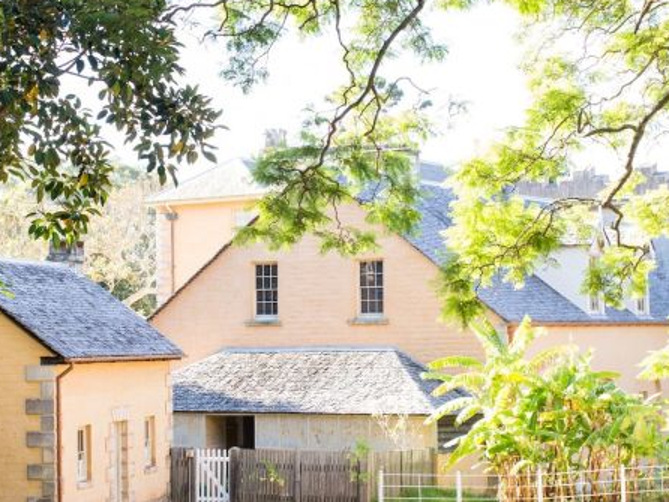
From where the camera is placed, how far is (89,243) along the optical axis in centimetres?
5884

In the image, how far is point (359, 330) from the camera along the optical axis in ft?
120

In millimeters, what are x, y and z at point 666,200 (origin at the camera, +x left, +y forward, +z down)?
(-4972, 21099, -768)

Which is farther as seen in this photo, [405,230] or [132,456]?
[132,456]

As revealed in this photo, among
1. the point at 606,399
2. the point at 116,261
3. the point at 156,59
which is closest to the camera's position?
the point at 156,59

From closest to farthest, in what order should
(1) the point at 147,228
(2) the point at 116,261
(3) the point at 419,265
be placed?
(3) the point at 419,265
(2) the point at 116,261
(1) the point at 147,228

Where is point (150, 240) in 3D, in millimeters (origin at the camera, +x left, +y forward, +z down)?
(9416, 71028, -535)

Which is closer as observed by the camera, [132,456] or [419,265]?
[132,456]

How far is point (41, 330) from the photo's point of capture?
26.8 m

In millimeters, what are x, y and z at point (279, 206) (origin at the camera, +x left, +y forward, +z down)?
(655, 16620, -538)

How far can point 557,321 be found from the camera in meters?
35.6

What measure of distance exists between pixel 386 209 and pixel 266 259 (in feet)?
66.3

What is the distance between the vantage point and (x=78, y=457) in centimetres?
2790

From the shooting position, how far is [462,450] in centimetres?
2999

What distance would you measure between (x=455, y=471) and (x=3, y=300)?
451 inches

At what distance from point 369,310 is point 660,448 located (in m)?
9.10

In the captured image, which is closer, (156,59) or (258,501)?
(156,59)

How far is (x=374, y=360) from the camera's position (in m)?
34.9

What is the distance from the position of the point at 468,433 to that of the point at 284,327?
8819 mm

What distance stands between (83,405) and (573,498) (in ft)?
34.0

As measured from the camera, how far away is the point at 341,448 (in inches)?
1304

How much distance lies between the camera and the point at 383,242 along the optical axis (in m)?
35.7

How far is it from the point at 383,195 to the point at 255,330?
19.9 meters
